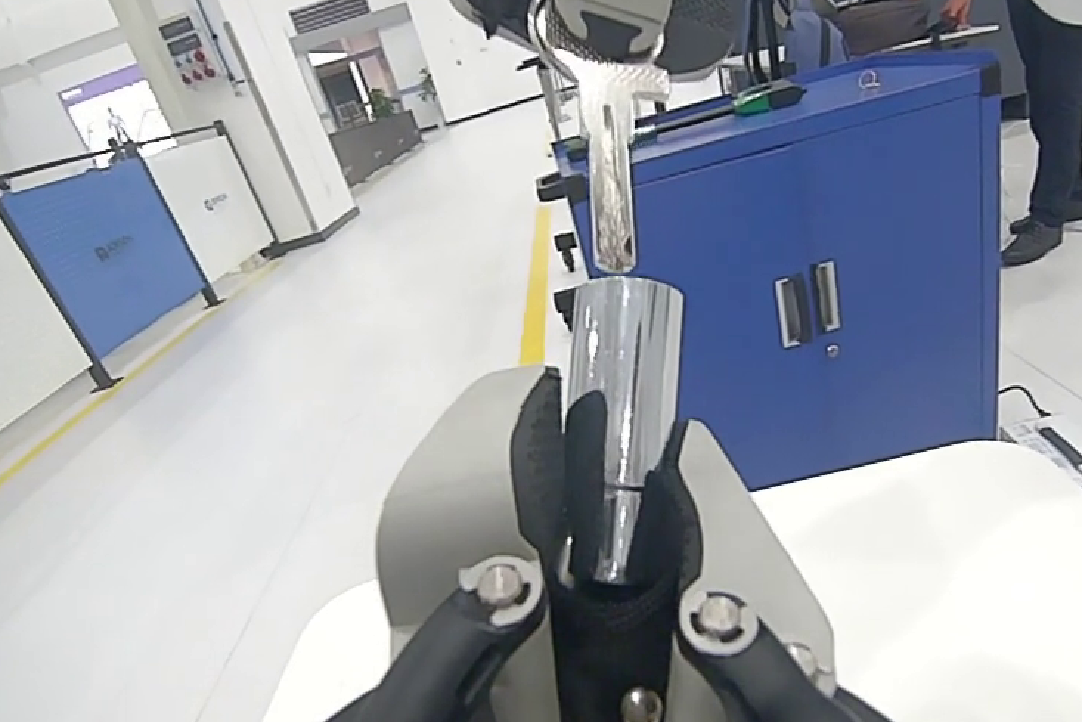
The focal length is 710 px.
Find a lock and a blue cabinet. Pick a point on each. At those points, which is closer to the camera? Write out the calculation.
Lock: at (625, 420), depth: about 11.6 cm
Blue cabinet: at (876, 269), depth: about 107.7 cm
Depths: 11.6 < 107.7
Closer to the camera: lock
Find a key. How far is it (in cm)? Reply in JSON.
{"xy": [613, 167], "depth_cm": 13.5}
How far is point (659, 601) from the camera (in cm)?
10.4
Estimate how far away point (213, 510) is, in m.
2.216
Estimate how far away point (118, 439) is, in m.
3.034
